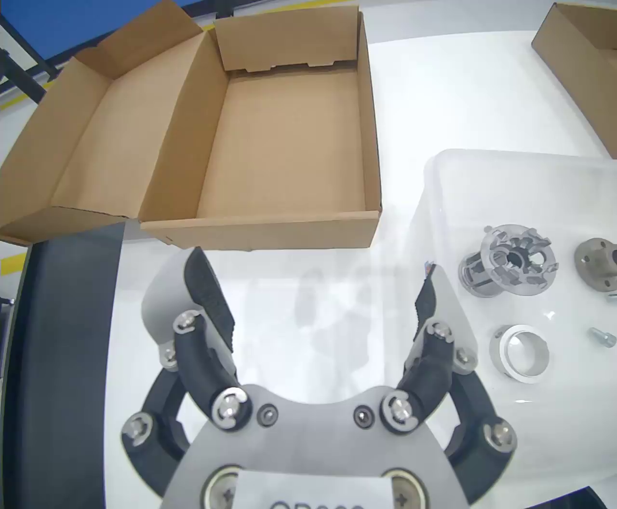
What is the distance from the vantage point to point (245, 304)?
0.24m

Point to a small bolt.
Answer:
(602, 337)

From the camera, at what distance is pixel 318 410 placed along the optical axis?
6.2 centimetres

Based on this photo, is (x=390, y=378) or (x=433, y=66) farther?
(x=433, y=66)

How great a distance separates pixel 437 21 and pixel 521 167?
13.05 inches

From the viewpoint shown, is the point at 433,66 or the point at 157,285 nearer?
the point at 157,285

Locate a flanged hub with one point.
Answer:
[597, 258]

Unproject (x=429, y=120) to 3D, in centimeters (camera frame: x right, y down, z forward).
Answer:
(15.3, -16.4, 27.0)

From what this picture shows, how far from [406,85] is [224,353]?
1.217 feet

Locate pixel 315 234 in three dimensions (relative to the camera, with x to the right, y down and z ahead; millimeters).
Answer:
(12, -19, 212)

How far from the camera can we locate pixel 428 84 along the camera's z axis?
11.26 inches

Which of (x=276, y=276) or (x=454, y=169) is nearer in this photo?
(x=454, y=169)

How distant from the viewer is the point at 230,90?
34.4 cm

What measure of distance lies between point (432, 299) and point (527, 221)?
0.21 meters

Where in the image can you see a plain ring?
(521, 352)

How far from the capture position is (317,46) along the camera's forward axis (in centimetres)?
31.4

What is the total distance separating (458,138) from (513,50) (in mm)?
188

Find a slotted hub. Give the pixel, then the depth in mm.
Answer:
[511, 261], 166 mm

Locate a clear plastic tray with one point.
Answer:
[434, 164]

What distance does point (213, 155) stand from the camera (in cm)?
31.2

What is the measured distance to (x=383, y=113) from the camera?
285 millimetres

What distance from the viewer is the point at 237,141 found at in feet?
1.02
